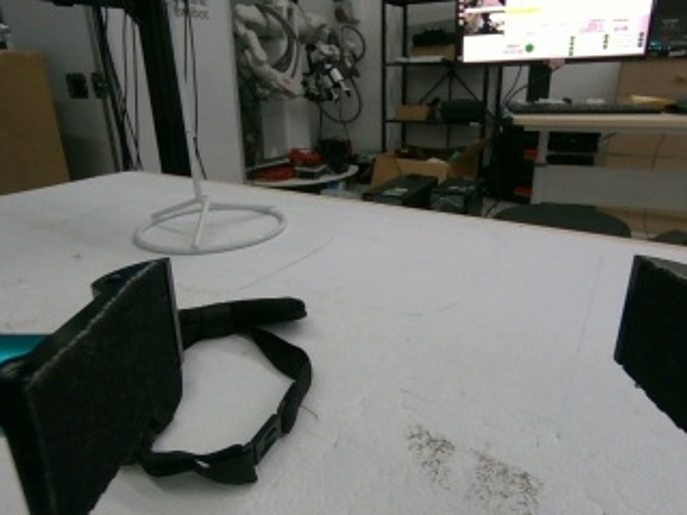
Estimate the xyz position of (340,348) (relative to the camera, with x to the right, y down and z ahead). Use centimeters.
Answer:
(-0.2, 4.8, 24.5)

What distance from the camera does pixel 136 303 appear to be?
0.253ft

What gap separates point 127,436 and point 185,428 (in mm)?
130

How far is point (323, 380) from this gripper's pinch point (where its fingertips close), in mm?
120

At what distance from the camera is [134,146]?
1401 millimetres

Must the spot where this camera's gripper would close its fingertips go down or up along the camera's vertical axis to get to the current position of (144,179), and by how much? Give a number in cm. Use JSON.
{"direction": "up", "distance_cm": 11.8}

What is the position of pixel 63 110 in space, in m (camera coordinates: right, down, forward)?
(-1.210, -0.636, 2.015)

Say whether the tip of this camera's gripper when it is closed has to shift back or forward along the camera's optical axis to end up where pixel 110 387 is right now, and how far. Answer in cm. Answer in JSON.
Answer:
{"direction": "back", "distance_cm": 4.4}

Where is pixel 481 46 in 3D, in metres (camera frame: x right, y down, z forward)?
(0.479, -0.732, 1.601)

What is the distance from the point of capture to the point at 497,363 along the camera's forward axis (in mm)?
228

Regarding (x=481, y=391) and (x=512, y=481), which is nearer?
(x=512, y=481)

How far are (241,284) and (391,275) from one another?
10.5 centimetres

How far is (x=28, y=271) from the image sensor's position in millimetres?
355

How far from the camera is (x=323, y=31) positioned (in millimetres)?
2930

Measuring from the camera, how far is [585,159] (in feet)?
7.480

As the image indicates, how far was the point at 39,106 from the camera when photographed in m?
1.682

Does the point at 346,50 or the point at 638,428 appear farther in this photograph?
the point at 346,50

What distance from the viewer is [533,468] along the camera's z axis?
0.168 metres

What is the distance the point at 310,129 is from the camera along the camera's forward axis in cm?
329.0

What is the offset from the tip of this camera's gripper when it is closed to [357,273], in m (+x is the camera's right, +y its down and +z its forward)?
(0.000, 0.005, 0.222)

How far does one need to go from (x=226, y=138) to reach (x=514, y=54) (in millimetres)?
1472

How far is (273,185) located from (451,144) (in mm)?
1215

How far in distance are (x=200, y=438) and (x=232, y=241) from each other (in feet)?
0.796

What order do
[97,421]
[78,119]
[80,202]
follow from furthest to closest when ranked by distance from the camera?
[78,119]
[80,202]
[97,421]

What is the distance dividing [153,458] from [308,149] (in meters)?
3.210

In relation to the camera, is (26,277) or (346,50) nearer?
(26,277)

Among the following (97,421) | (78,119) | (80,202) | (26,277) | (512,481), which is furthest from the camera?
(78,119)
